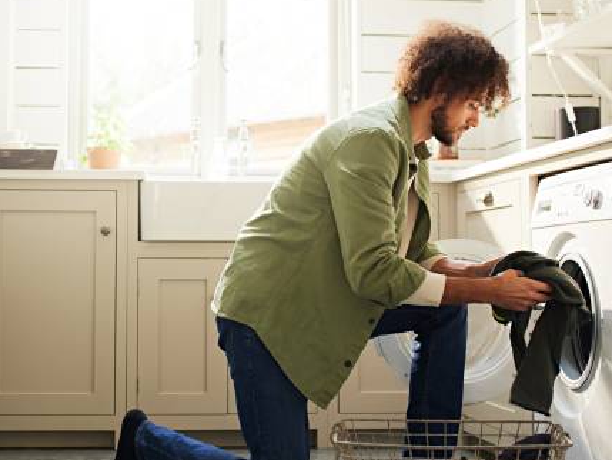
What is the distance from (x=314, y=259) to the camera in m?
2.31

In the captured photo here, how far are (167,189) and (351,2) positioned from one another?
1.31 m

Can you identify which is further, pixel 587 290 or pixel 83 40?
pixel 83 40

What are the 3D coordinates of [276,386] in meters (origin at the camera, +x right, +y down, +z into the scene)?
(-0.07, 0.34, 2.31)

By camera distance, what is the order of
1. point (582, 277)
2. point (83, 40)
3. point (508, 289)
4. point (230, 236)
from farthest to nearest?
1. point (83, 40)
2. point (230, 236)
3. point (582, 277)
4. point (508, 289)

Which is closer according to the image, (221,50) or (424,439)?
(424,439)

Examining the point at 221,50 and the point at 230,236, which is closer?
the point at 230,236

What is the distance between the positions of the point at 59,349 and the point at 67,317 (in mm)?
107

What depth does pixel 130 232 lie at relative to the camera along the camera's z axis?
350cm

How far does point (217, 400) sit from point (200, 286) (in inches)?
15.2

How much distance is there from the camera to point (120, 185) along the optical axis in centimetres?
350

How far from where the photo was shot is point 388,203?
2.22m

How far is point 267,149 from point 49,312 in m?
1.28

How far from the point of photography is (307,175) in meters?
2.37

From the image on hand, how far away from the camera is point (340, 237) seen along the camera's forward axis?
2.26m

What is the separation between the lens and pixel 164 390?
11.5 ft

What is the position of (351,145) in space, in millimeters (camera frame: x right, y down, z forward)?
(97, -183, 2251)

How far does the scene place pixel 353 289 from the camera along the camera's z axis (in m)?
2.23

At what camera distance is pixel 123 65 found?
4.24 meters

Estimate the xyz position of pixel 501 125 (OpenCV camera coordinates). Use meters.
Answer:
(0.77, -0.41, 4.16)

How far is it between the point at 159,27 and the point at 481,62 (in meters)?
2.22

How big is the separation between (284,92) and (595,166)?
6.53 ft

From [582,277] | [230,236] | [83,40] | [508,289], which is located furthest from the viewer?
[83,40]
